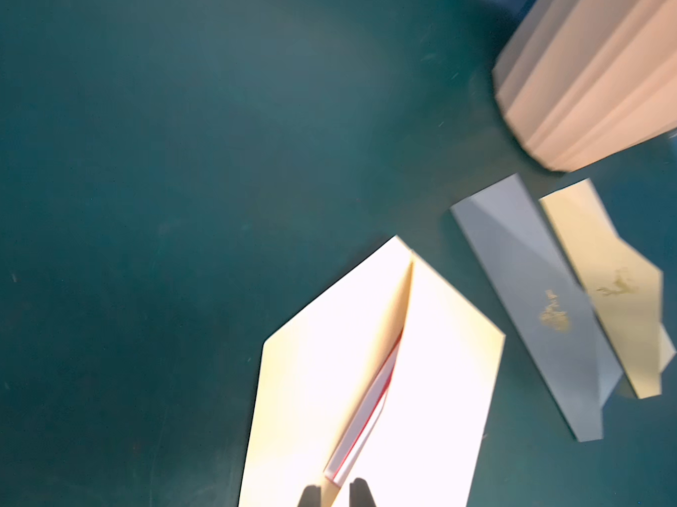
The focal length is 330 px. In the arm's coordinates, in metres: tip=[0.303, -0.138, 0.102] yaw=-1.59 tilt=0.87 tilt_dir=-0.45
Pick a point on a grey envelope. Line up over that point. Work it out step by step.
Grey envelope: at (534, 306)
Spot straight below the gripper: (257, 448)
Offset right in the image ≈ 0.227 m
Offset up in the image ≈ 0.093 m
Image right, in the arm's axes = (cos(yaw), sin(yaw)) = (cos(-1.59), sin(-1.59)) = (-0.019, -1.000)
Image up, in the arm's axes = (-sin(yaw), cos(yaw)) = (1.000, -0.019)
Move = offset right × image right + offset up × image up = 0.227 × (-0.019, -1.000) + 0.093 × (1.000, -0.019) = (0.089, -0.229) m
Goal = tip + move = (0.303, -0.138) + (0.089, -0.229) = (0.392, -0.367) m
Distance to move = √(0.089² + (-0.229)²) = 0.246 m
Lined up to begin with (within 0.02 m)? 0.246 ≥ 0.02, so no
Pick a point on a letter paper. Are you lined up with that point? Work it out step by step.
Letter paper: at (367, 420)
Spot straight below the gripper: (257, 448)
Offset right in the image ≈ 0.065 m
Offset up in the image ≈ 0.011 m
Image right, in the arm's axes = (cos(yaw), sin(yaw)) = (cos(-1.59), sin(-1.59)) = (-0.019, -1.000)
Image up, in the arm's axes = (-sin(yaw), cos(yaw)) = (1.000, -0.019)
Move = offset right × image right + offset up × image up = 0.065 × (-0.019, -1.000) + 0.011 × (1.000, -0.019) = (0.010, -0.065) m
Goal = tip + move = (0.303, -0.138) + (0.010, -0.065) = (0.313, -0.203) m
Distance to move = √(0.010² + (-0.065)²) = 0.066 m
Lined up (within 0.02 m)? 0.066 ≥ 0.02, so no
